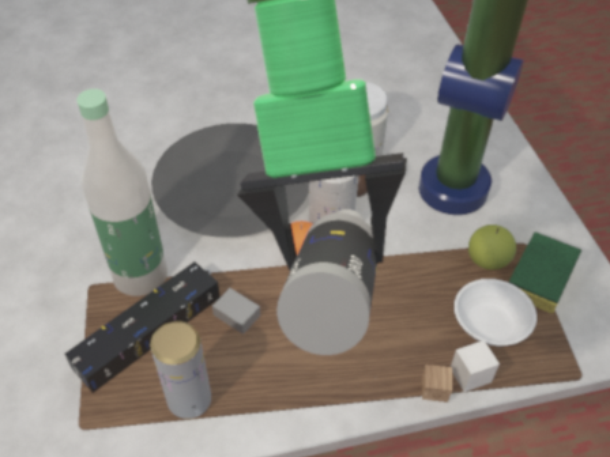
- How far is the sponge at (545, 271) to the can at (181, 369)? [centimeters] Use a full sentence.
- Going straight from the sponge at (545, 271) to the can at (181, 369) covers 49.1 centimetres.
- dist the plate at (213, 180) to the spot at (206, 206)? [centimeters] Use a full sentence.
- In the real scene, the plate at (213, 180) and the spot at (206, 206) are separated by 5.3 centimetres, point to point.
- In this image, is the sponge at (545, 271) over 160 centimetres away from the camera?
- nope
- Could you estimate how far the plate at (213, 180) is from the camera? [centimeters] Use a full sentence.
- The camera sees the plate at (213, 180) at a depth of 108.6 centimetres.
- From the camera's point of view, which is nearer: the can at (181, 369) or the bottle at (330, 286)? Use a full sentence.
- Depth-wise, of the can at (181, 369) and the bottle at (330, 286), the nearer is the bottle.
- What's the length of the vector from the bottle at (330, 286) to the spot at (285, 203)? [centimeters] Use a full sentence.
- distance from the bottle at (330, 286) to the spot at (285, 203) is roughly 9.9 centimetres
